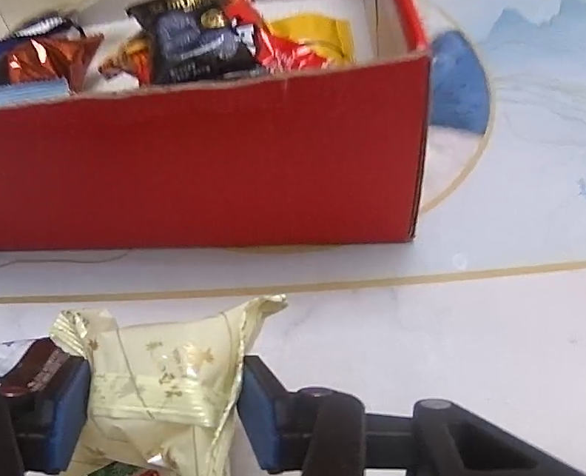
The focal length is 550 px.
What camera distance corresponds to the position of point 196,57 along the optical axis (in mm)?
239

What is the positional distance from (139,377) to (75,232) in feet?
0.46

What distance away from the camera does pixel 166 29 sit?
0.797 ft

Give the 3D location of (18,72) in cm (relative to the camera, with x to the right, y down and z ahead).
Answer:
(-14.7, -9.3, 26.6)

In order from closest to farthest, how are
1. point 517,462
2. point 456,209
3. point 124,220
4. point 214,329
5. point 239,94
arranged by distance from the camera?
point 517,462 → point 214,329 → point 239,94 → point 124,220 → point 456,209

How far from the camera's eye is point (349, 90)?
17.1 cm

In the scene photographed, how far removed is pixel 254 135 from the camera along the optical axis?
189 mm

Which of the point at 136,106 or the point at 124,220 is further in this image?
the point at 124,220

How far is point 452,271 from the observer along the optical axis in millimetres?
246

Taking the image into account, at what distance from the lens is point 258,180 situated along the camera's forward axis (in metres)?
0.21

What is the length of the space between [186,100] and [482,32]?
0.819 ft

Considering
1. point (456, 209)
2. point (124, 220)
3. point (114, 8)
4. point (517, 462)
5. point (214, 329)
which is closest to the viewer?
point (517, 462)

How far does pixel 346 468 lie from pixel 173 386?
0.07 metres

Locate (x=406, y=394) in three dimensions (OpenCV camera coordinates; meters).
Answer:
(0.048, 0.062, 0.217)

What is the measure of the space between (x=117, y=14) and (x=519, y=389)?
35.9 centimetres

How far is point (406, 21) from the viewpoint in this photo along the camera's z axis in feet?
0.60

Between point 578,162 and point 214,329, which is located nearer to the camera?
point 214,329

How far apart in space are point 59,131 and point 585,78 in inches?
12.13

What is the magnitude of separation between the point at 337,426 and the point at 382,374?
0.461ft

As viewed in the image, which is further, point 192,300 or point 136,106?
point 192,300

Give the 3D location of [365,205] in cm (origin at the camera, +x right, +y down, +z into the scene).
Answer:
(3.0, -1.3, 22.9)

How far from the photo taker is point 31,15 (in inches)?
14.44

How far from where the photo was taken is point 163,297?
25.0cm
